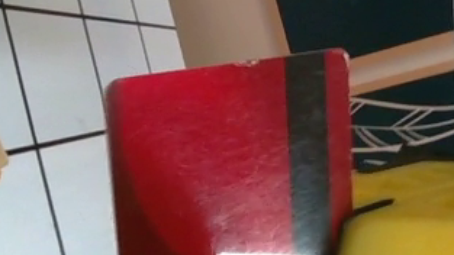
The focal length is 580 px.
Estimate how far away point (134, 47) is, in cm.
56.5
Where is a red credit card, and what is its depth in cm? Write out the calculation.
Location: (231, 155)
Edge pixels: (121, 253), (334, 244)
Apparent size = √((334 − 121)² + (253 − 244)²) = 213 px
Real size ≈ 3.9 cm
Depth = focal length × real size ÷ apparent size = 580 × 3.9 ÷ 213 = 10.6 cm
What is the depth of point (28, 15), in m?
0.42
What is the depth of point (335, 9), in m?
0.67
